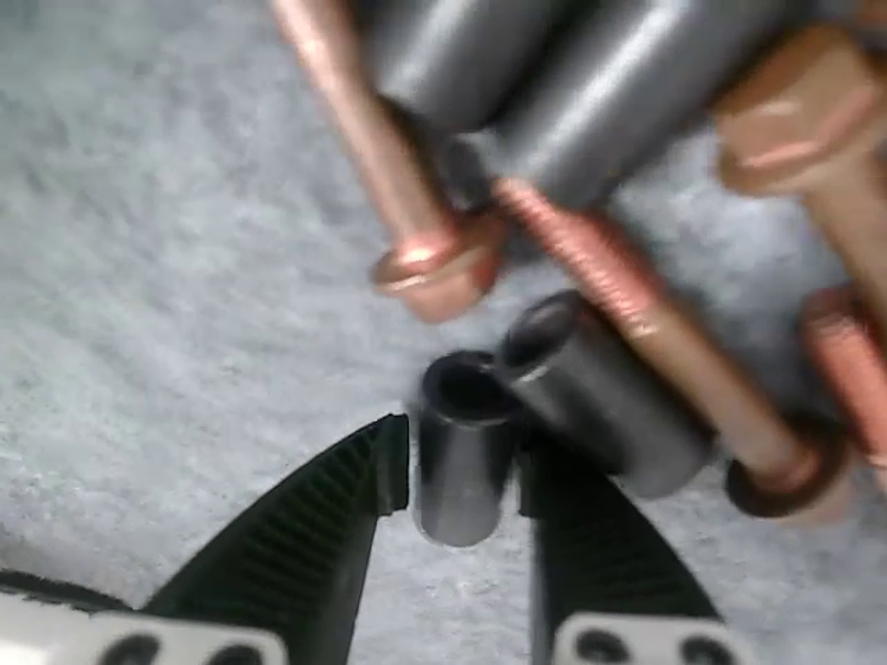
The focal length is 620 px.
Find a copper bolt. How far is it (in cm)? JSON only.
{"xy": [441, 263], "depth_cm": 8.2}
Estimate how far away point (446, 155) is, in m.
0.09
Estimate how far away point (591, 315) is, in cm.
9.2
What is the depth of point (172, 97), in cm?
9.2
